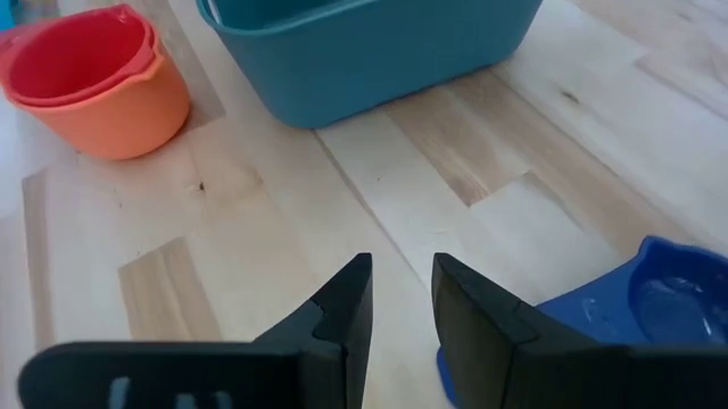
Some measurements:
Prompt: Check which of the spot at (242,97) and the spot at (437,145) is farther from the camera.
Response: the spot at (242,97)

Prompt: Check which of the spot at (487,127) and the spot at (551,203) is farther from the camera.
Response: the spot at (487,127)

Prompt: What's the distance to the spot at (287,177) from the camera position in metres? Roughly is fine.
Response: 0.21 meters

